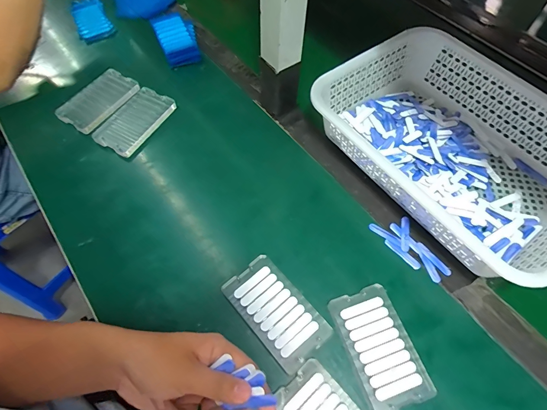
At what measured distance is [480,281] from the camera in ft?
1.320

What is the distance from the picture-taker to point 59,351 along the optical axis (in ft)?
1.031

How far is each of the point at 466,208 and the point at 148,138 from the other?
0.466m

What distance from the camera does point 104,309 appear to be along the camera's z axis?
1.242 feet

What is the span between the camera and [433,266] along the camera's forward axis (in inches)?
16.21

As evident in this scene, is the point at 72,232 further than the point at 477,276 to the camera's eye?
Yes

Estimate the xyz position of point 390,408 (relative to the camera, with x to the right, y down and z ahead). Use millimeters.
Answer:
(118, 204, 334)

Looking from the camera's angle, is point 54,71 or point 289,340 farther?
point 54,71

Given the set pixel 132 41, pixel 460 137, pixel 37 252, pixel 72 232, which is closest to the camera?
pixel 72 232

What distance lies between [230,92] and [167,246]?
283 millimetres

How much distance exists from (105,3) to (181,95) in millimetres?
313

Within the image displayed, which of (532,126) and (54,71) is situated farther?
(54,71)

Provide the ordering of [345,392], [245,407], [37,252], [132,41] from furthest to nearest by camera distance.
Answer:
1. [37,252]
2. [132,41]
3. [345,392]
4. [245,407]

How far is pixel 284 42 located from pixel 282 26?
2.2cm

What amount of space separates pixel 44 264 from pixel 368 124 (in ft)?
3.864

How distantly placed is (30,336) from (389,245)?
0.404 meters

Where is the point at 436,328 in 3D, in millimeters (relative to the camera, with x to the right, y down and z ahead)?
(186, 142, 380)

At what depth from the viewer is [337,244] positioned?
430 millimetres

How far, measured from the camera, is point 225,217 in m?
0.441

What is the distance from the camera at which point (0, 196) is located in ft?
2.333

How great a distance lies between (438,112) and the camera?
539mm

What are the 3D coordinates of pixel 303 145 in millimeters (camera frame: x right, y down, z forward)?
(46, -91, 511)

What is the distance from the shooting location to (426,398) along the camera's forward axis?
1.107 feet
